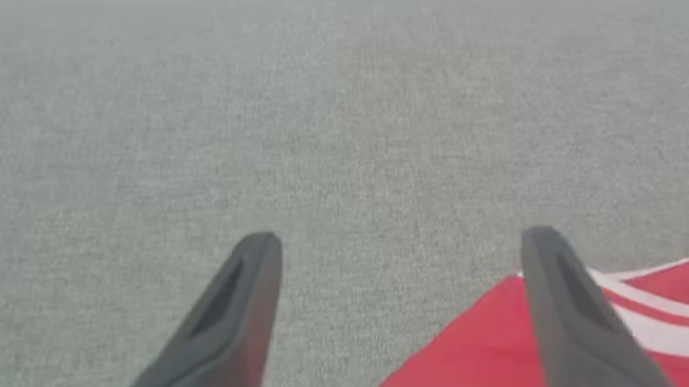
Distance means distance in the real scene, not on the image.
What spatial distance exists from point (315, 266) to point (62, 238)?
0.10m

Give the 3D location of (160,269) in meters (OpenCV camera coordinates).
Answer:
(-0.070, 0.030, 0.247)

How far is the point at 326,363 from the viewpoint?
0.708 feet

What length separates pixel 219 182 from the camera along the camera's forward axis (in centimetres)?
27.9

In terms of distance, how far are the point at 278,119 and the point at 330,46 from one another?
0.240ft

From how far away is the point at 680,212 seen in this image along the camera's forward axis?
0.25 m

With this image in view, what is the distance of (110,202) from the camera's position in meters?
0.27

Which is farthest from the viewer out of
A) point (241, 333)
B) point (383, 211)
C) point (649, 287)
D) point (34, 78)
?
point (34, 78)

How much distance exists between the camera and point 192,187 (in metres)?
0.28

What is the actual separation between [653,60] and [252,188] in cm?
24.2

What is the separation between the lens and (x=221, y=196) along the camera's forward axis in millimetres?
273

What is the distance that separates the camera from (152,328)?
229 millimetres

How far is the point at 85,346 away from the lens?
227 mm

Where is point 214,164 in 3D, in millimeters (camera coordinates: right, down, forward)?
(-58, -13, 287)

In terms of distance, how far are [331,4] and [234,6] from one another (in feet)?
0.20

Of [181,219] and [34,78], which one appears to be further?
[34,78]

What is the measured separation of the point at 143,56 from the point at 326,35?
103 millimetres

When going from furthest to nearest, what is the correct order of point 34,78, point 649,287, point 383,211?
point 34,78, point 383,211, point 649,287

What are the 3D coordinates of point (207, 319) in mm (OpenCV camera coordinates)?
(-20, 18, 92)

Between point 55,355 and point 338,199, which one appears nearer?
point 55,355

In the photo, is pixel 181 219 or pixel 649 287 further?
pixel 181 219

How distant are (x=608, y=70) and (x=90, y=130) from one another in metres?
0.27

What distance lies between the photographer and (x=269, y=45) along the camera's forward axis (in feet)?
1.19
